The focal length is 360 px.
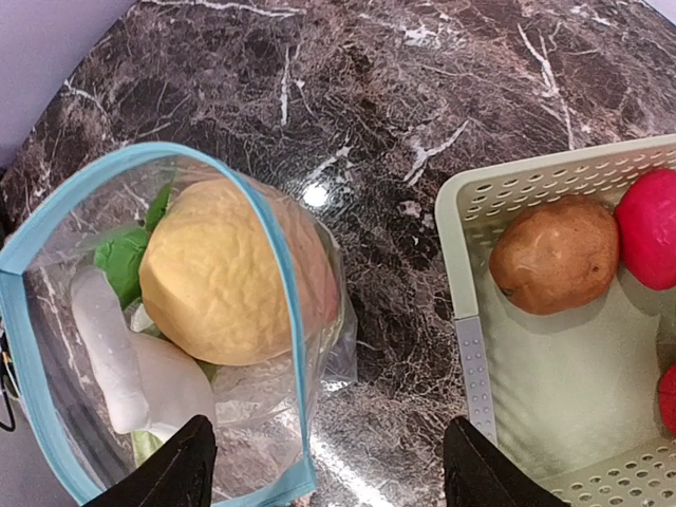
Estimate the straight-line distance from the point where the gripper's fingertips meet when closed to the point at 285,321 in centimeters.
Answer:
4.4

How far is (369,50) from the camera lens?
274mm

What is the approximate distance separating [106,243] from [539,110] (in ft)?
0.966

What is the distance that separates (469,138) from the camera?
24.3 cm

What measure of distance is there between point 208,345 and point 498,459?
0.097 metres

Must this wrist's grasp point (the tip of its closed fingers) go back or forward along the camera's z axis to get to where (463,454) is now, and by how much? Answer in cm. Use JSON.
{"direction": "back", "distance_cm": 1.8}

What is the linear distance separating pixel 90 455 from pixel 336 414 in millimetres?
269

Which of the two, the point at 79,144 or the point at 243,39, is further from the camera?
the point at 79,144

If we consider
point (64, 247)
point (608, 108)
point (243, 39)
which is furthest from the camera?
point (243, 39)

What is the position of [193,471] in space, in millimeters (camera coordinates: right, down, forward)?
(-34, 54, 75)

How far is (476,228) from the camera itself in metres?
0.228

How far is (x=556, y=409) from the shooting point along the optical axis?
196mm

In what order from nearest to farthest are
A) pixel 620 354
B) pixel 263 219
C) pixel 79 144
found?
pixel 263 219
pixel 620 354
pixel 79 144

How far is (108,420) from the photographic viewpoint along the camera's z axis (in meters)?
0.276

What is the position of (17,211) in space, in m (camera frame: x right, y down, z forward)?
(-0.421, -0.058, 0.363)

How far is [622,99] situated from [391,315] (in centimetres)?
26.9

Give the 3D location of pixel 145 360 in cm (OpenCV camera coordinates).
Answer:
(-6.4, 3.7, 11.2)

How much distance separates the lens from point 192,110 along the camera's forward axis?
30.6cm

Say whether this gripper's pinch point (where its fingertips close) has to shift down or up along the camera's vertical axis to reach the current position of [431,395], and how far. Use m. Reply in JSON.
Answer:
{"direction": "down", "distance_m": 0.042}

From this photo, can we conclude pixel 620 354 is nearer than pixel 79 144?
Yes

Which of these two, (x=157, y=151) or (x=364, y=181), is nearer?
(x=157, y=151)

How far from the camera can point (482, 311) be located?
8.65 inches

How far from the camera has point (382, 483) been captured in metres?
0.217

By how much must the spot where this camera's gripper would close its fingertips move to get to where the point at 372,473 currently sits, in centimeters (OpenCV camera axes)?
(3.1, 10.1, 12.7)

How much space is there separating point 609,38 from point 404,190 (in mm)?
264

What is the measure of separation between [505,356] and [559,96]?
0.206m

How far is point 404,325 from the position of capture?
23.4 centimetres
